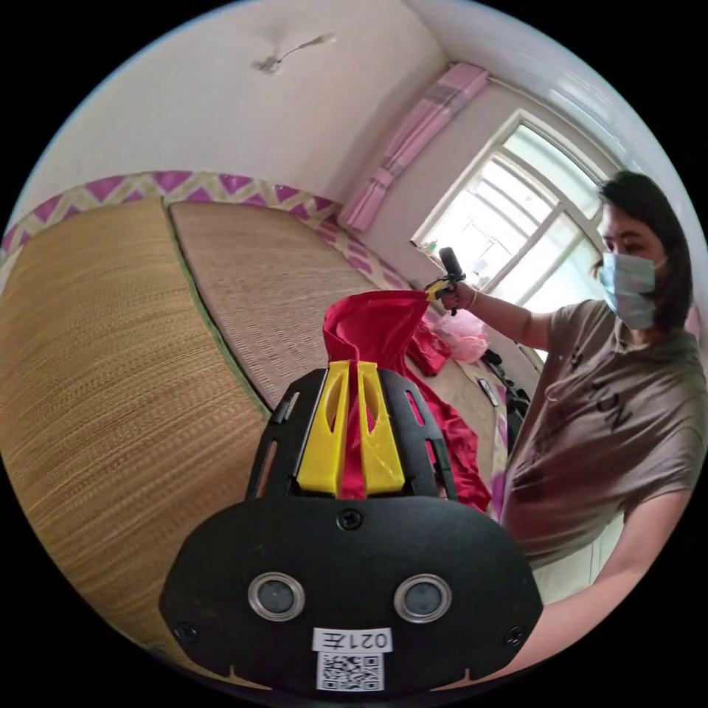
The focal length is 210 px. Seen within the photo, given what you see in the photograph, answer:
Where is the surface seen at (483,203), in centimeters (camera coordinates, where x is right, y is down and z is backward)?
(90.6, -114.3, -108.7)

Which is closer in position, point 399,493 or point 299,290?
point 399,493

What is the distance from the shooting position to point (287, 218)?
1053 millimetres

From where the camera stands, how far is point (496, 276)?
1242 mm

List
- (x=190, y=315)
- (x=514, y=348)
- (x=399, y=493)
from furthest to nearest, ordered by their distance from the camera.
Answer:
(x=514, y=348)
(x=190, y=315)
(x=399, y=493)

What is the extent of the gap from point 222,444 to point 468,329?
1078 mm

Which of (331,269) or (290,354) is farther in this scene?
(331,269)

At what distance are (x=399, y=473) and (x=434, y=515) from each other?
0.02 metres

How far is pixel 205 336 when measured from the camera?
33.6 cm

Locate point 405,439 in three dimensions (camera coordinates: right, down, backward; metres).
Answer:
(0.018, 0.030, -0.075)

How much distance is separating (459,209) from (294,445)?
5.826 ft

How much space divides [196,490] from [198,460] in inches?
1.69

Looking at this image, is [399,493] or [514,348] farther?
[514,348]

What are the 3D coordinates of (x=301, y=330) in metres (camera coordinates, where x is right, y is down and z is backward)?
(-0.148, -0.077, -0.515)

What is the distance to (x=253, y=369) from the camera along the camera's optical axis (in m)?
0.36

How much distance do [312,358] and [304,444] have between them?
0.41 meters

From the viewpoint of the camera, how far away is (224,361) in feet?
1.09

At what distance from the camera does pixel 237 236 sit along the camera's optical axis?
0.64 meters

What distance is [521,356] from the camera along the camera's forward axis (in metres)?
1.29

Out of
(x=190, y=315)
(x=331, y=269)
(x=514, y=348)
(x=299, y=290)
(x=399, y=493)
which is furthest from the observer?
(x=514, y=348)

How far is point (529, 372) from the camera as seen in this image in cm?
128.8

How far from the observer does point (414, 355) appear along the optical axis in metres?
0.71

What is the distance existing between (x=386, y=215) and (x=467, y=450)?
1.59m
